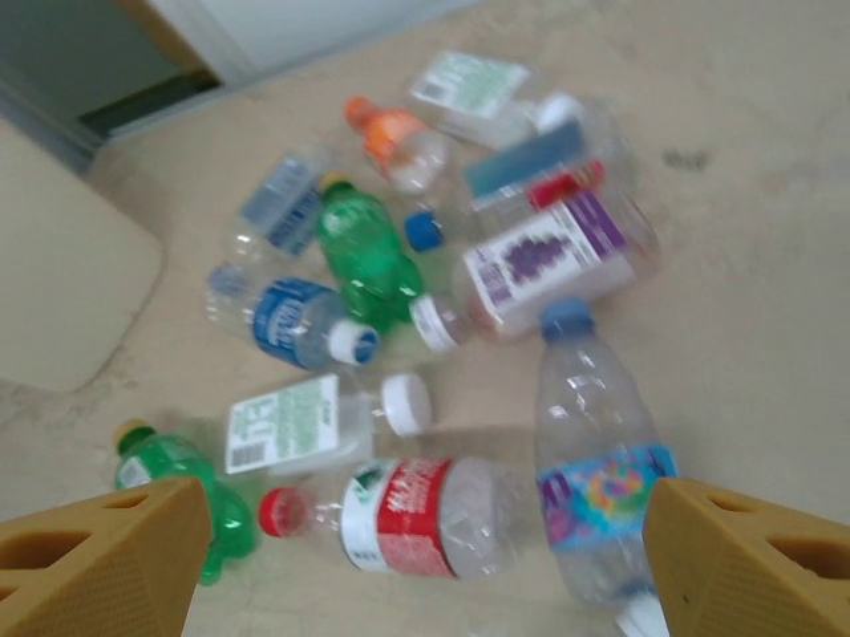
Question: What is the remaining forward travel for the fingers to reach the white cap at (405, 397)? Round it.
Answer: 0.20 m

Question: For alignment with the blue-capped bottle at (294, 317), what lateral step should the arm take? Round it.
Answer: left by 0.10 m

Question: How much further along its pointing direction must the tool tip go to reach the level of the green bottle at (379, 282)? Round it.
Answer: 0.27 m

Question: How much approach distance remains between the fingertips and the blue-capped bottle at (294, 317)? Round it.
Answer: 0.26 m

Question: To grab the white cap at (405, 397), do I steer left or right?
Answer: left

Question: Is the green bottle at (379, 282) positioned to the left or right of the gripper in this frame?
Answer: left

